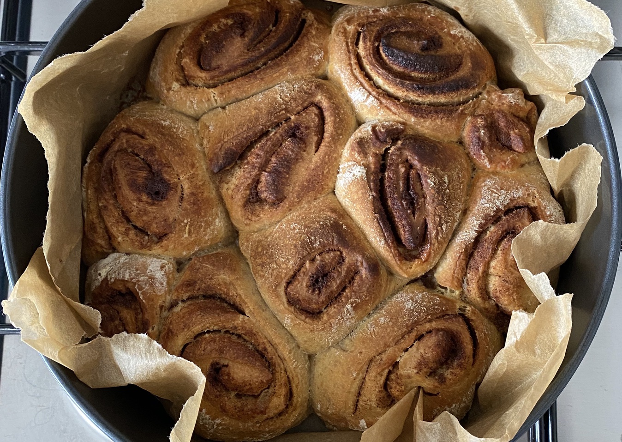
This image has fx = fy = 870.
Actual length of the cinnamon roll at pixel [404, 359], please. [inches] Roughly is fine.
3in.
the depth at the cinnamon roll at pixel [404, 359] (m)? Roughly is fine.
0.34m.
